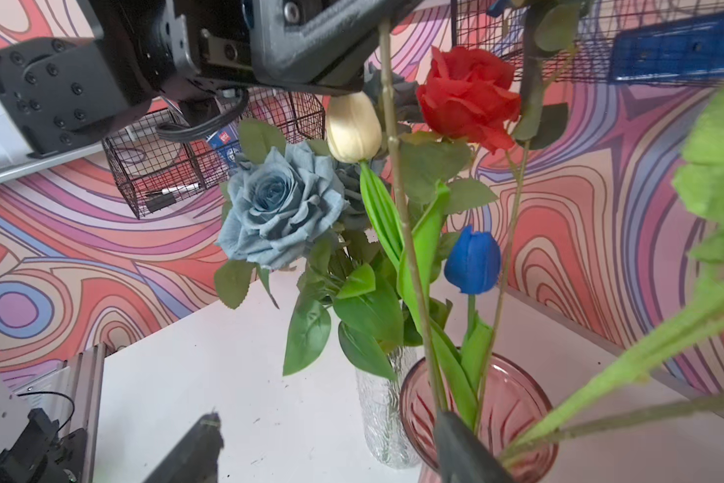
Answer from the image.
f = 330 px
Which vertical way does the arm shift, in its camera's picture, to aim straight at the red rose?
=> Up, as the camera sees it.
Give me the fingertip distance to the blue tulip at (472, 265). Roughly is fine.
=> The fingertips are 17 cm from the blue tulip at (472, 265).
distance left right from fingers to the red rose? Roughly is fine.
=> Approximately 9 cm right.
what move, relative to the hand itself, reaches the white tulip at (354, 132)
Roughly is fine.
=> That's 1 cm right, 5 cm up and 14 cm forward.
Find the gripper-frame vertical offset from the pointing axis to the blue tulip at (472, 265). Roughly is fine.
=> The up/down offset of the blue tulip at (472, 265) from the tool axis, in the gripper's own frame, is 3 cm down.
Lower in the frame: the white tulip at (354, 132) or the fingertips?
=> In the frame, the fingertips appear lower than the white tulip at (354, 132).
